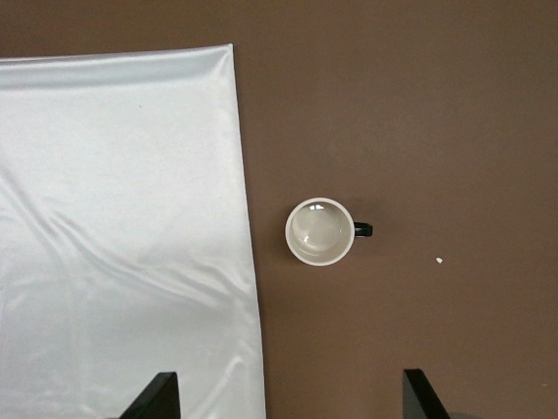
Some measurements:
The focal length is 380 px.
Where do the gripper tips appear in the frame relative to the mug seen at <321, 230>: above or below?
Below.

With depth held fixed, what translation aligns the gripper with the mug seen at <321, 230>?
0.023 m right, 0.019 m up.

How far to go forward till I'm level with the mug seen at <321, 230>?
0.446 m.

